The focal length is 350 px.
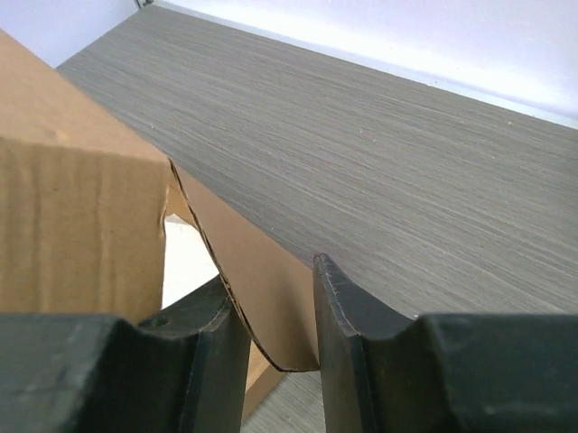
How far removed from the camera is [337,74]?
466mm

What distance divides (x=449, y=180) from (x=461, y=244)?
7.1 cm

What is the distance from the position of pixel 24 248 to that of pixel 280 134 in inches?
14.51

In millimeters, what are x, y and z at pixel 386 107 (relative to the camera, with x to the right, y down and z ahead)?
(114, -129, 420)

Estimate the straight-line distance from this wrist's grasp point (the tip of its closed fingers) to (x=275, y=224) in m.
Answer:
0.209

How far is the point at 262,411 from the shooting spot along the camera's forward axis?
26.8 cm

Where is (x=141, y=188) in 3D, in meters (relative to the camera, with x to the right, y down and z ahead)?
(-0.038, -0.007, 0.090)

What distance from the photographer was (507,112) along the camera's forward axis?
38.8cm

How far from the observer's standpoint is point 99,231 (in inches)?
3.31

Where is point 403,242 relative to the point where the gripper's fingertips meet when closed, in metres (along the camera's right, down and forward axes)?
(0.107, 0.006, 0.176)

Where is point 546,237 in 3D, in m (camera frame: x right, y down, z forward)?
(0.225, 0.019, 0.307)

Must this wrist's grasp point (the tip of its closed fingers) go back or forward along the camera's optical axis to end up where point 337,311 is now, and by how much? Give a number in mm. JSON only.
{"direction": "back", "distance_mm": 66}

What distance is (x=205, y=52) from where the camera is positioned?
0.545m

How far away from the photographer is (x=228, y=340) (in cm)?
8.0

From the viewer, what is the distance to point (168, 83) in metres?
0.516

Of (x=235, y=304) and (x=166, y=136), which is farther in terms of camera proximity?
(x=166, y=136)

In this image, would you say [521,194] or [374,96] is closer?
[521,194]

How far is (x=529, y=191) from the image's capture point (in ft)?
1.092

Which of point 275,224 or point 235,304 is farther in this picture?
point 275,224

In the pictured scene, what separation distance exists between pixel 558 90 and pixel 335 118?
244 millimetres

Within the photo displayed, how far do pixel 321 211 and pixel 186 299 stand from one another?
0.273 m

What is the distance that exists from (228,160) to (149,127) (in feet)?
0.452

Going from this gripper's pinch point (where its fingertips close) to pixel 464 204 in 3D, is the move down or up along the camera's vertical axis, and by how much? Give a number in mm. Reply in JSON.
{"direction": "up", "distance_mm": 29}

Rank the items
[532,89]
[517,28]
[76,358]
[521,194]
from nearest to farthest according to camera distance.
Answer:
[76,358] < [521,194] < [517,28] < [532,89]

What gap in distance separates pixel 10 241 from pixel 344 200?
31.0 centimetres

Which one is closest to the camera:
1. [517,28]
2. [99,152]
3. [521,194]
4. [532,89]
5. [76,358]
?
[76,358]

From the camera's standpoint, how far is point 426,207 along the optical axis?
1.119 feet
